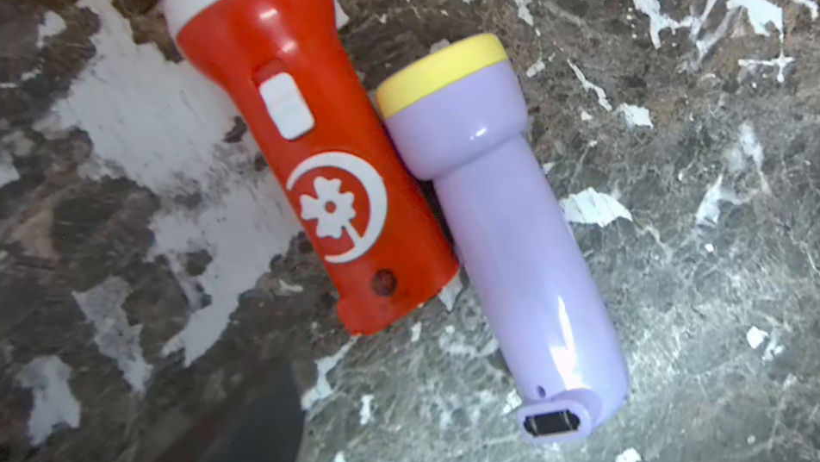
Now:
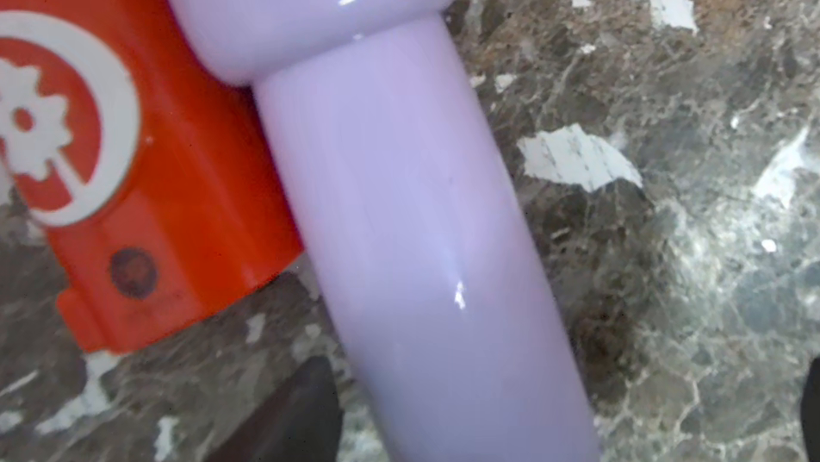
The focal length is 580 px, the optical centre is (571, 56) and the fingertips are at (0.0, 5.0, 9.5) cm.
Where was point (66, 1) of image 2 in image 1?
[352, 145]
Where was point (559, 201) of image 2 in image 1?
[585, 234]
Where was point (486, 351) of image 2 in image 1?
[568, 307]
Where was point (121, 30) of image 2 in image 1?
[376, 158]
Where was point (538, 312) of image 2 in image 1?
[590, 291]
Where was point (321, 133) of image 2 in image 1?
[474, 201]
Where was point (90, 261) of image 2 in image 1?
[363, 278]
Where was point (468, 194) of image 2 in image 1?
[548, 228]
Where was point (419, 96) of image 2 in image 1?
[518, 178]
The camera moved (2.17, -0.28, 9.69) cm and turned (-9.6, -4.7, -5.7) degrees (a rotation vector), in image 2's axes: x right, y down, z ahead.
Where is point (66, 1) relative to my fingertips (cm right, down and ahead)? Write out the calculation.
Same point in image 1: (352, 145)
Lens distortion: small
With the camera's turn undone = (352, 145) rotated by (9.6, 4.7, 5.7) degrees = (404, 27)
Parallax in x = 404 − 66 = 338 px
Pixels from centre = 404 − 571 = -167 px
Depth = (focal length × move right − pixels from centre × move ahead) / parallax = (580 × 2.17 − (-167) × 9.69) / 338 = (1258.6 − (-1618.23)) / 338 = 2876.83 / 338 = 8.5 cm
Right of the camera = (x − centre x) × depth / focal length = (66 − 571) × 8.5 / 580 = -7.4 cm
Down from the camera = (y − centre y) × depth / focal length = (1 − 56) × 8.5 / 580 = -0.8 cm
From the fingertips = (right, down, depth) − fingertips = (-7.4, -0.8, 8.5) − (0.0, 5.0, 9.5) = (-7.4, -5.8, -1.0) cm
Would the fingertips close on that exact spot? no
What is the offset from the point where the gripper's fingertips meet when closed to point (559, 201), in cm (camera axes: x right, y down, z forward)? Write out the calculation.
Same point in image 1: (585, 234)
Lens distortion: small, but non-square pixels can throw off triangulation
Estimated depth ≈ 12.7 cm
Right of the camera ≈ -0.3 cm
Down from the camera ≈ 3.0 cm
From the fingertips = (right, down, depth) − fingertips = (-0.3, 3.0, 12.7) − (0.0, 5.0, 9.5) = (-0.3, -2.0, 3.2) cm
Would the fingertips close on that exact spot? no
